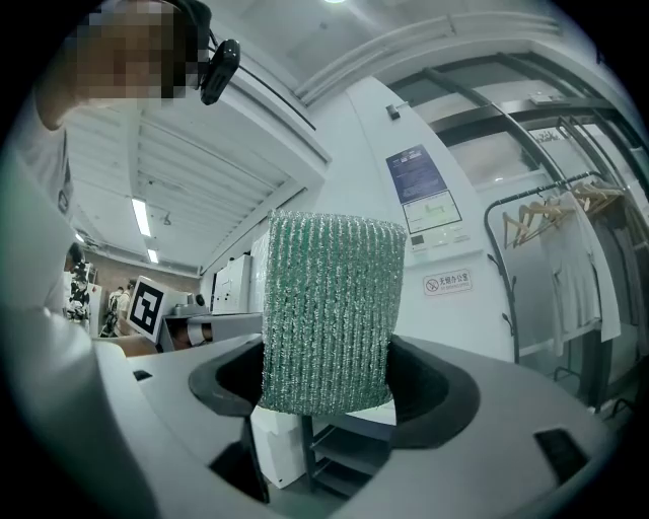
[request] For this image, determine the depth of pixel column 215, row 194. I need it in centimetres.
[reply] From the look of it, pixel column 215, row 194 is 180.1 centimeters from the camera.
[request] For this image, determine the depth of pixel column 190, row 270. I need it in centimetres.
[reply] From the look of it, pixel column 190, row 270 is 416.8 centimeters from the camera.
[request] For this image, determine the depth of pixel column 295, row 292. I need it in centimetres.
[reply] From the look of it, pixel column 295, row 292 is 9.1 centimeters from the camera.
